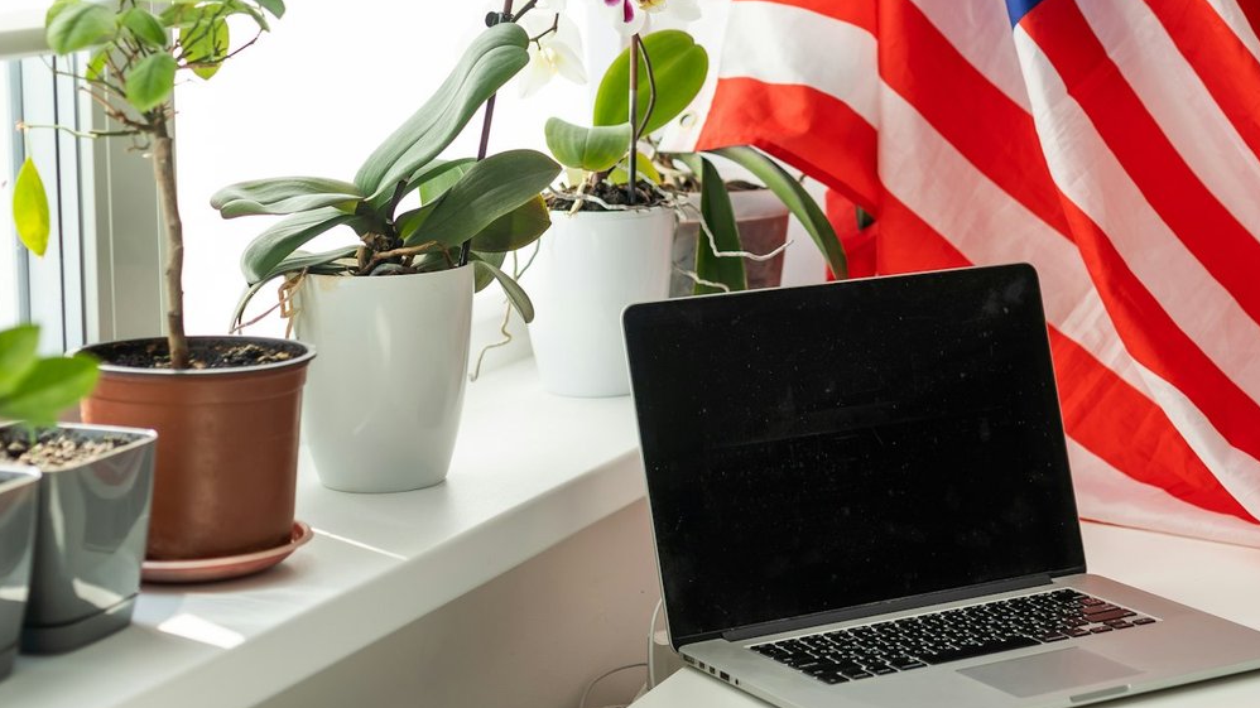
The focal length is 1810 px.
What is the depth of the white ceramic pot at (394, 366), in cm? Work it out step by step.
Edge pixels: (383, 276), (383, 492)
Real size ~ 13.6 cm
Size in the image = 492 - 276 = 216 px
Depth = focal length * real size / size in the image = 1810 * 13.6 / 216 = 114.0 cm
